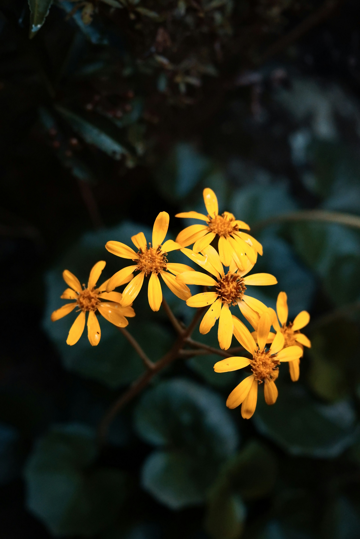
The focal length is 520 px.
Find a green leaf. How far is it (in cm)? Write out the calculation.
Position in the image: (184, 440)
Edges: (181, 507), (186, 380)
Apparent span = √((186 - 181)² + (507 - 380)²) = 127 px
True span ≈ 9.1 cm
Depth = focal length × true span / apparent span = 520 × 9.1 / 127 = 37.3 cm
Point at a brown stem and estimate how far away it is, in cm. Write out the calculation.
Position in the image: (146, 377)
Edges: (97, 435), (204, 307)
Apparent span = √((204 - 97)² + (435 - 307)²) = 167 px
True span ≈ 8.3 cm
Depth = focal length × true span / apparent span = 520 × 8.3 / 167 = 25.8 cm
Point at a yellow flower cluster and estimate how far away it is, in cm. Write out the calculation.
Position in the image: (215, 296)
Edges: (66, 270), (310, 344)
Apparent span = √((310 - 66)² + (344 - 270)²) = 255 px
True span ≈ 10.9 cm
Depth = focal length × true span / apparent span = 520 × 10.9 / 255 = 22.2 cm
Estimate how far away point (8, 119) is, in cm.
28.8
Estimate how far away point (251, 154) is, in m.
0.500
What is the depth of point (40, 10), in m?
0.219
